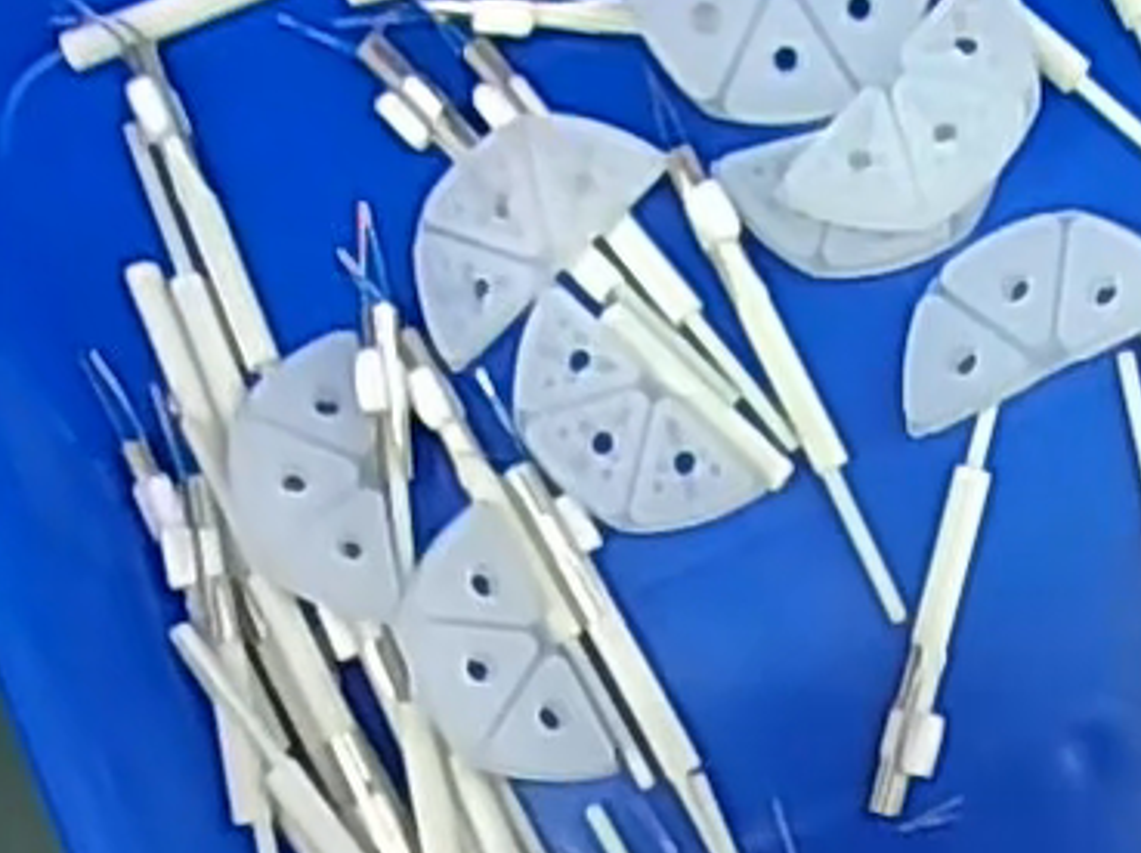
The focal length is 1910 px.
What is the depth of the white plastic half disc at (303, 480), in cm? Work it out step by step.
Edge pixels: (323, 335), (371, 630)
Physical size: about 4.0 cm
Apparent size = sqrt((371 - 323)^2 + (630 - 335)^2) = 299 px
Depth = focal length * physical size / apparent size = 1910 * 4.0 / 299 = 25.6 cm
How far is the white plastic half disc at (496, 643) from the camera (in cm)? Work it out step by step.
Edge pixels: (466, 506), (597, 782)
Physical size: about 4.1 cm
Apparent size = sqrt((597 - 466)^2 + (782 - 506)^2) = 306 px
Depth = focal length * physical size / apparent size = 1910 * 4.1 / 306 = 25.6 cm
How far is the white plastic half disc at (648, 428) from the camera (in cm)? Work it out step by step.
Edge pixels: (527, 317), (773, 492)
Physical size: about 4.1 cm
Apparent size = sqrt((773 - 527)^2 + (492 - 317)^2) = 302 px
Depth = focal length * physical size / apparent size = 1910 * 4.1 / 302 = 25.9 cm
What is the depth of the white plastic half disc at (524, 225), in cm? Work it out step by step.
Edge pixels: (435, 348), (650, 143)
Physical size: about 4.0 cm
Apparent size = sqrt((650 - 435)^2 + (348 - 143)^2) = 297 px
Depth = focal length * physical size / apparent size = 1910 * 4.0 / 297 = 25.7 cm
